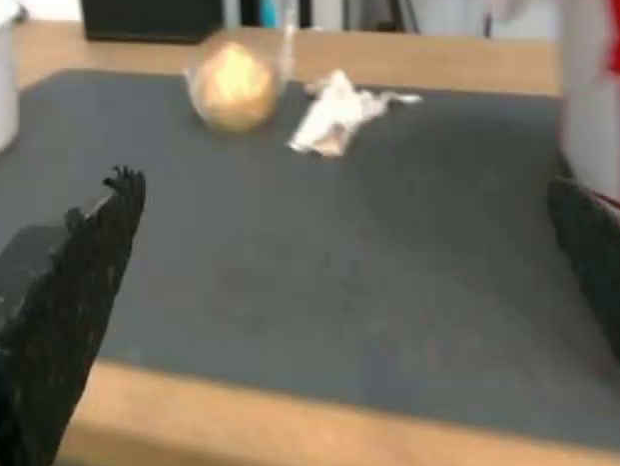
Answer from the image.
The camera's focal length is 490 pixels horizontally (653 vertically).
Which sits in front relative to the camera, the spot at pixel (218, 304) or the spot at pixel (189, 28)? spot at pixel (218, 304)
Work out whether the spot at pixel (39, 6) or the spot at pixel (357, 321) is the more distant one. spot at pixel (39, 6)
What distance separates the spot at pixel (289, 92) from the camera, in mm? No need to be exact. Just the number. 567
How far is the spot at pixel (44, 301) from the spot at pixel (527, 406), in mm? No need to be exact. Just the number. 227
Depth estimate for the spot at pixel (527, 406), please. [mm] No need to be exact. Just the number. 242
